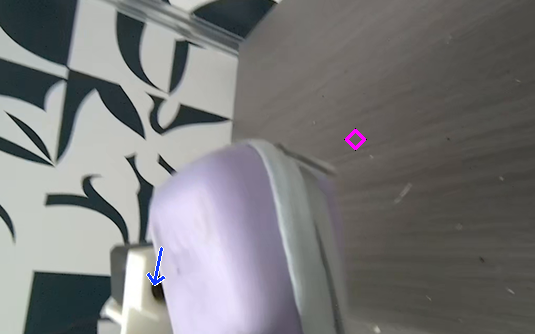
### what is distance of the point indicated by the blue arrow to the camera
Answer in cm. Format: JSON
{"value_cm": 17.5}

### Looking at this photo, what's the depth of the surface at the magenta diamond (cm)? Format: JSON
{"value_cm": 37.8}

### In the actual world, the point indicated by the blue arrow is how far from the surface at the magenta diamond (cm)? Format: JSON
{"value_cm": 26.6}

